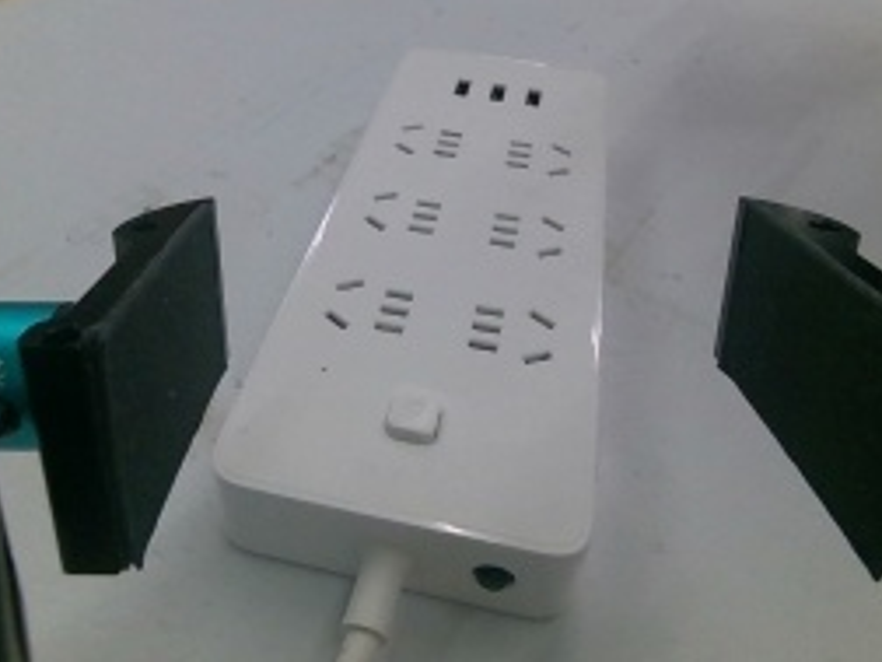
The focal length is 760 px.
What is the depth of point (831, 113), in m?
0.355
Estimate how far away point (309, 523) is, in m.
0.168
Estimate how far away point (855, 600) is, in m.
0.181
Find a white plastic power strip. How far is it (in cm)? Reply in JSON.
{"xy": [407, 436], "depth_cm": 17.5}
